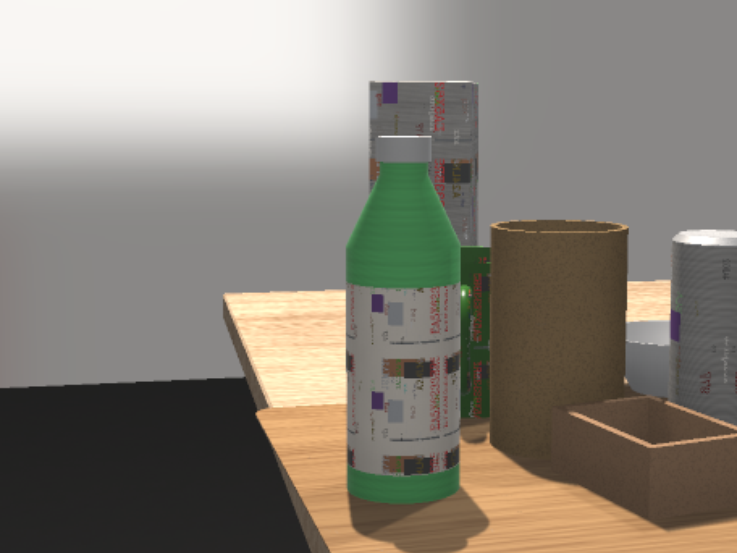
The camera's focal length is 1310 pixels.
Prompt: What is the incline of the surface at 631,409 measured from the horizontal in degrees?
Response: 90°

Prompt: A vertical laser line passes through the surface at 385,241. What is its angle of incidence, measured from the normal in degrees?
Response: 65°

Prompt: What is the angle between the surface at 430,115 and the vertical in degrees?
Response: 0°

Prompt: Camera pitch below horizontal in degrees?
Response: 8°

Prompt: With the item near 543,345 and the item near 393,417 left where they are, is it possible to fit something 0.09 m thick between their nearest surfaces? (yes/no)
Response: no

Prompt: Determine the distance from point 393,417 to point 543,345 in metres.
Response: 0.12 m

